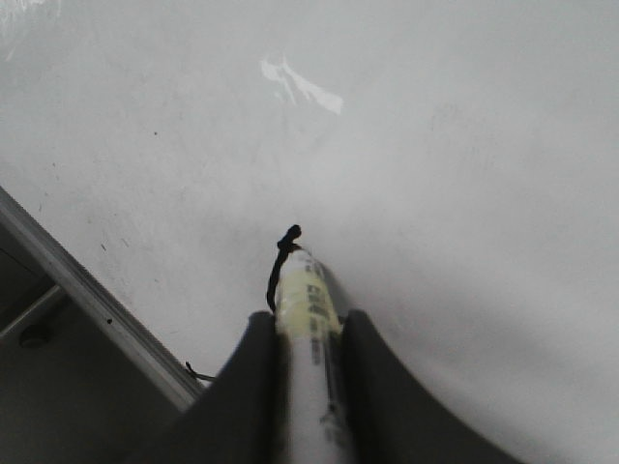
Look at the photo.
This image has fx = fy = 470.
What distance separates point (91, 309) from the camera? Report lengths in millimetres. about 263mm
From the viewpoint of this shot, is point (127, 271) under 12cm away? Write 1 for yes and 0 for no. 0
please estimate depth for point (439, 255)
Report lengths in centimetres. about 16.4cm
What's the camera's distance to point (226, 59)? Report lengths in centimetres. about 19.8cm
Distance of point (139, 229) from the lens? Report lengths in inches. about 9.5in
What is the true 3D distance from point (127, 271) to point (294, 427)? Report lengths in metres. about 0.197m
